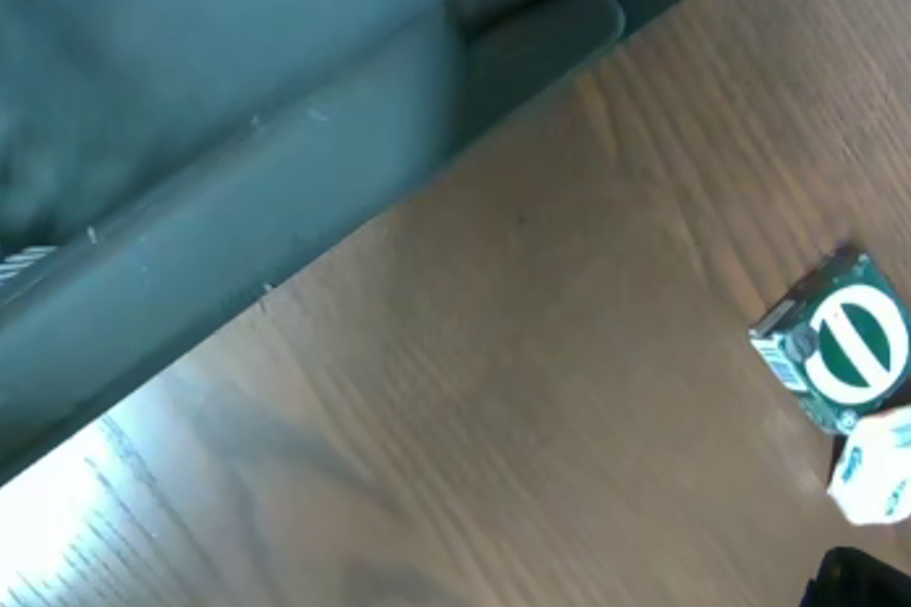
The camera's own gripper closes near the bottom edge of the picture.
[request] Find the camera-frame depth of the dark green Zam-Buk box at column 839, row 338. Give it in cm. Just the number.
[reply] 39.7
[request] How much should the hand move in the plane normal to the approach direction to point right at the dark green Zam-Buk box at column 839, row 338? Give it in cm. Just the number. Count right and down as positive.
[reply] [21.2, 11.9]
